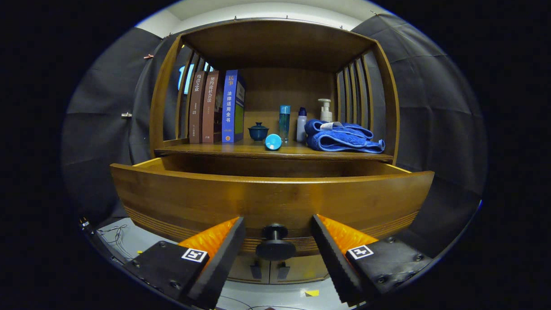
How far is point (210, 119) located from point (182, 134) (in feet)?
0.331

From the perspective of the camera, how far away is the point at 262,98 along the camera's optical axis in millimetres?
562

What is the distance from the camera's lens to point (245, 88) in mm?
531

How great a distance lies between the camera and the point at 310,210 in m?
0.143

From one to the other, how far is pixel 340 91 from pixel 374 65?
0.688m

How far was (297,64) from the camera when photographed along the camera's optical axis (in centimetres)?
49.6

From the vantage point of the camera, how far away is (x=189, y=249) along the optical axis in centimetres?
6.3

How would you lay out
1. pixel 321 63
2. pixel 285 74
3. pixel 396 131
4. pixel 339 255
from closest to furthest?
pixel 339 255
pixel 396 131
pixel 321 63
pixel 285 74

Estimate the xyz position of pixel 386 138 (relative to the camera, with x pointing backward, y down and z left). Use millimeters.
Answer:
(-269, -47, -256)

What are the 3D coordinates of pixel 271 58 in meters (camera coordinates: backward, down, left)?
(-0.451, -0.421, 0.015)

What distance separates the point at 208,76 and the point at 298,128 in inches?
14.47

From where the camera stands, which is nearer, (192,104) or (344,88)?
(192,104)

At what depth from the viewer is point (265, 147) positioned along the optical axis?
0.323 metres

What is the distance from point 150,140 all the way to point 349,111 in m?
0.593

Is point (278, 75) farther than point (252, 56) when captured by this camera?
Yes

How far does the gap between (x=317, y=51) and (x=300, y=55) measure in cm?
7.2

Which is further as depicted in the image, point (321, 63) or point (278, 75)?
point (278, 75)

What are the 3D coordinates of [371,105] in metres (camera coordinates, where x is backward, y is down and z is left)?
(-0.325, -0.161, -0.265)

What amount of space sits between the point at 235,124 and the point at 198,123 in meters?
0.114

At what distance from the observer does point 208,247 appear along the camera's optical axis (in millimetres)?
80

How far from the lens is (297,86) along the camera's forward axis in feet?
1.821

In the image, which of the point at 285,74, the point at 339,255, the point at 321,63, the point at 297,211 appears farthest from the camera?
the point at 285,74

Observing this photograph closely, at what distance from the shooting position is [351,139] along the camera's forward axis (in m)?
0.285
